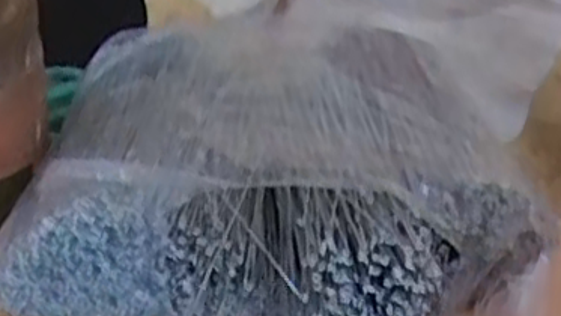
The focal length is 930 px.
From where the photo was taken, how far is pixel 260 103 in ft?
1.380

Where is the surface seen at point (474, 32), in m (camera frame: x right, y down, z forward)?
(0.129, -0.084, 0.634)

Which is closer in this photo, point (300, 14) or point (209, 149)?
point (209, 149)

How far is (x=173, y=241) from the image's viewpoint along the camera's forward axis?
1.144 feet

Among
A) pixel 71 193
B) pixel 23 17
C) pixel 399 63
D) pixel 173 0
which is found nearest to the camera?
pixel 71 193

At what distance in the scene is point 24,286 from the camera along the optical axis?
1.189 ft

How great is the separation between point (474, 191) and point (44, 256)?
167 millimetres

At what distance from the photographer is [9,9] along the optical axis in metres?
0.418

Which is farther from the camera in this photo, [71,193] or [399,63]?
[399,63]

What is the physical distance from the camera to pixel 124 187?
0.353 m

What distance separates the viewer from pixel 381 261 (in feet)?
1.039

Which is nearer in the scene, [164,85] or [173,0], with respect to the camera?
[164,85]

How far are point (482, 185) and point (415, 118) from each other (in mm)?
55

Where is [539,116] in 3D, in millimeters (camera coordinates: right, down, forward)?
(150, -24, 557)

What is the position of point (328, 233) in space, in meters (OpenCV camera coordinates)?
(0.017, 0.027, 0.329)

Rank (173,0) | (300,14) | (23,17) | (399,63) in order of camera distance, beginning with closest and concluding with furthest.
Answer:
(23,17)
(399,63)
(173,0)
(300,14)

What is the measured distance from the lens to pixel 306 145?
39.1cm

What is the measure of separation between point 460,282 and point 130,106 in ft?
0.566

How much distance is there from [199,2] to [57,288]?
0.268 metres

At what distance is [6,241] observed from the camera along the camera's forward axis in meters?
0.369

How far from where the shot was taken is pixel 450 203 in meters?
0.361

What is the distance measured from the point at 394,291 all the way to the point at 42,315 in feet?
0.493

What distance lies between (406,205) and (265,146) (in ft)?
0.236
